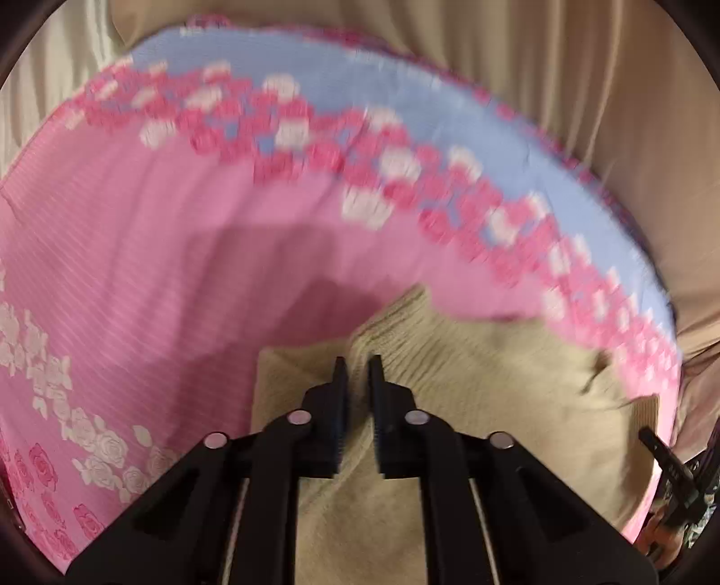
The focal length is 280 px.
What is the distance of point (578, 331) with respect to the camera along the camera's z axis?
0.733 ft

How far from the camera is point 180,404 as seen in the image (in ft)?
0.39

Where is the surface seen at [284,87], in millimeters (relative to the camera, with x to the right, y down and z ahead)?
(-72, -199, 206)

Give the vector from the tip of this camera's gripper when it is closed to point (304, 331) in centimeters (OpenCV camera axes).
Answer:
(-3.0, -1.4, 2.1)

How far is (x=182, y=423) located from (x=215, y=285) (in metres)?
0.08

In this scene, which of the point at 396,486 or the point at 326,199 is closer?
the point at 396,486

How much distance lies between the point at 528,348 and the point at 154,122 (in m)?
0.37

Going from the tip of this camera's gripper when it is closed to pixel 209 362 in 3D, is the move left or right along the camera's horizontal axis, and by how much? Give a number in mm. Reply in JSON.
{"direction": "left", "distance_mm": 80}

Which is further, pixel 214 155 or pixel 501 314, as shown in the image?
pixel 501 314

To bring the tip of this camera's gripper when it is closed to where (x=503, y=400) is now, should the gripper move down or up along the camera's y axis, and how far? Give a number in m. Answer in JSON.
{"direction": "down", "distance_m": 0.037}

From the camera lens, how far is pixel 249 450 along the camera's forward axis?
7.0 centimetres

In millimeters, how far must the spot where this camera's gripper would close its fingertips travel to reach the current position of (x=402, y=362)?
26

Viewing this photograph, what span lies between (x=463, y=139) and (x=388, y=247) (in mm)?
177

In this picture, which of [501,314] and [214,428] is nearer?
[214,428]

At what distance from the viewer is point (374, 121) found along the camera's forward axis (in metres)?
0.22

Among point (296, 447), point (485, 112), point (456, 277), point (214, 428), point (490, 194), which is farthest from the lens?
point (485, 112)

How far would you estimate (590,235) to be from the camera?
0.29m

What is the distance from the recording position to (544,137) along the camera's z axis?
33.3 centimetres

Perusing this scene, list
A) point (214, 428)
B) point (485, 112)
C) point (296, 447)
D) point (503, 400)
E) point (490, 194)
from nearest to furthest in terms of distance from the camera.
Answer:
point (296, 447) → point (214, 428) → point (503, 400) → point (490, 194) → point (485, 112)

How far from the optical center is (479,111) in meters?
0.29

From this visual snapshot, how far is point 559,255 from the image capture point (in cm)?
24.4

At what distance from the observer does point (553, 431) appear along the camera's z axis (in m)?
0.17

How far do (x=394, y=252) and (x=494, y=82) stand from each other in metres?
0.36

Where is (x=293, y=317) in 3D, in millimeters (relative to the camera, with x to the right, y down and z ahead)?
(-36, 13, 152)

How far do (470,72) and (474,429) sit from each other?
1.513 feet

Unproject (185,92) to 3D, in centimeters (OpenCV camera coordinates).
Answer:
(-17.1, -19.9, 17.8)

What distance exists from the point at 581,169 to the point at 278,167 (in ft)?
1.67
